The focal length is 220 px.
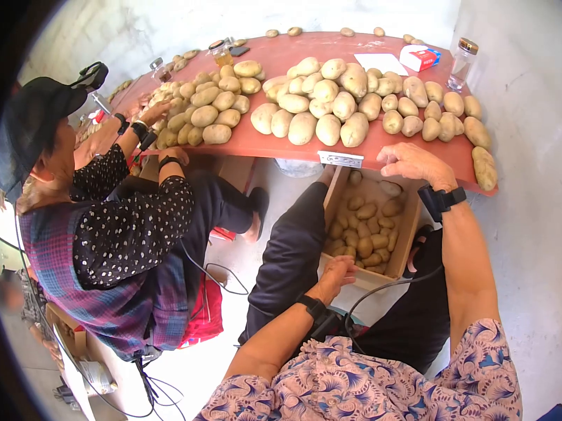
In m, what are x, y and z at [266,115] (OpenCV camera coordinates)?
(-0.043, -0.236, 0.503)

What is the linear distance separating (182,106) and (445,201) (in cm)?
76.5

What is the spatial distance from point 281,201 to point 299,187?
94 mm

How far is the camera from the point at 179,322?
0.418 m

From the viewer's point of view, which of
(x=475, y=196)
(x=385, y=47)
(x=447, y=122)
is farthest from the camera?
(x=385, y=47)

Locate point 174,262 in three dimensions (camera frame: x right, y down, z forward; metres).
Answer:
(-0.237, 0.111, 0.426)

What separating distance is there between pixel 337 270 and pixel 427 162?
27.5 centimetres

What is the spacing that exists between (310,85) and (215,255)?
0.743 metres

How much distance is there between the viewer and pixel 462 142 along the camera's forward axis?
397 mm

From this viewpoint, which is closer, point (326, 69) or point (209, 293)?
point (326, 69)

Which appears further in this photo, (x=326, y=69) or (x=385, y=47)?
(x=385, y=47)

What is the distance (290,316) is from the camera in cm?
35.5

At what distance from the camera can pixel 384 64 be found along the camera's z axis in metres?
0.556

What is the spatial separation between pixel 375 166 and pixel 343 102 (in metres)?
0.162

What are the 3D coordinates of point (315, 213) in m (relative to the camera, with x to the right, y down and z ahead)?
(0.088, 0.007, 0.543)

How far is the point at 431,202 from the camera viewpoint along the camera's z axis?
0.303 meters

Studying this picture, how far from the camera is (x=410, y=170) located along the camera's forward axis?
0.993 feet

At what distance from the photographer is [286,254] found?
46.4cm

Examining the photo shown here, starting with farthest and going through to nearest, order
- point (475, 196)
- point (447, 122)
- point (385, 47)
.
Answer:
point (385, 47), point (475, 196), point (447, 122)

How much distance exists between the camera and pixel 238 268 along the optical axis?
85.0cm

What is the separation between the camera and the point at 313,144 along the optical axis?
1.617 ft

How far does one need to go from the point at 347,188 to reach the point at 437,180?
1.870ft
